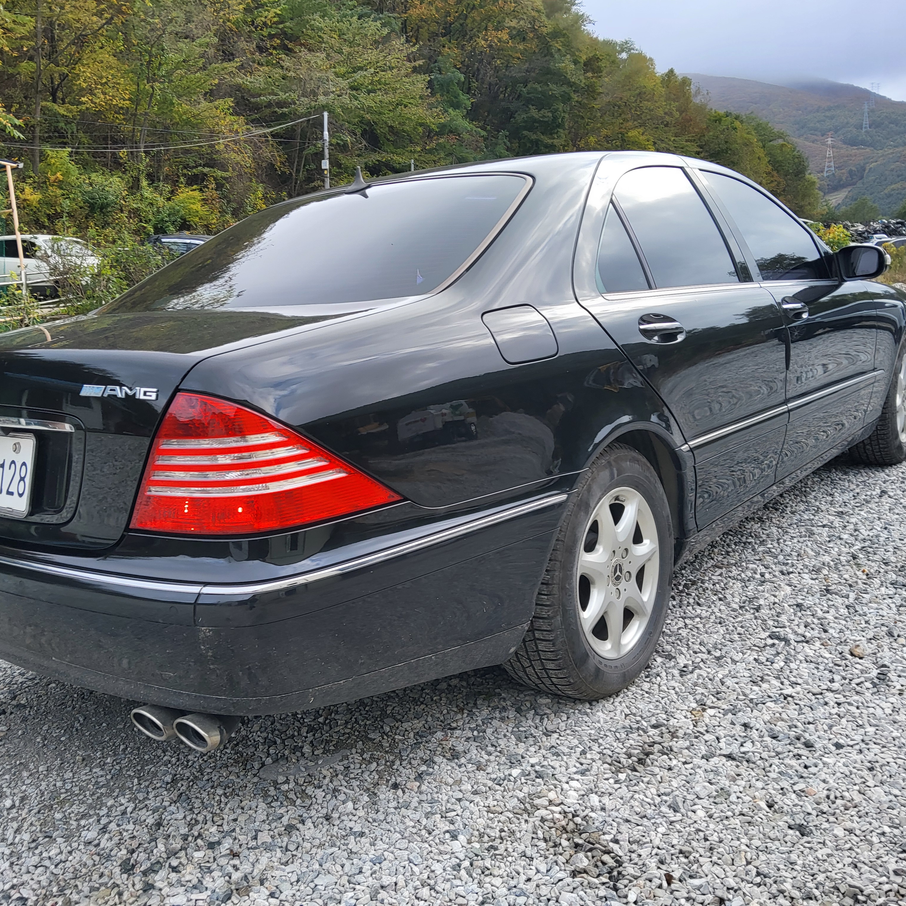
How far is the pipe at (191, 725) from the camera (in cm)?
170.9
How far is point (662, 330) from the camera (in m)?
2.319
